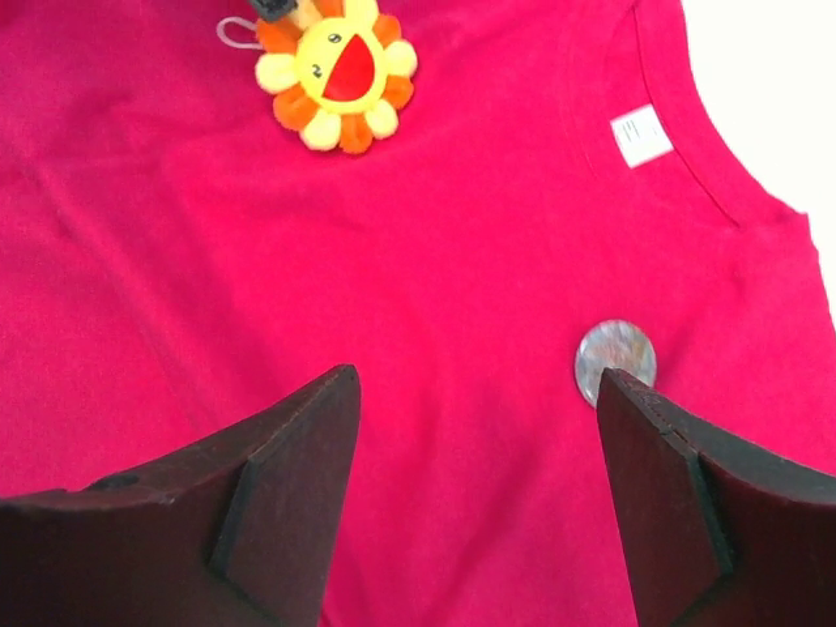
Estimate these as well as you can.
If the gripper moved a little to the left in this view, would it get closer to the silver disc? no
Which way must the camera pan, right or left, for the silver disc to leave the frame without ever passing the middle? left
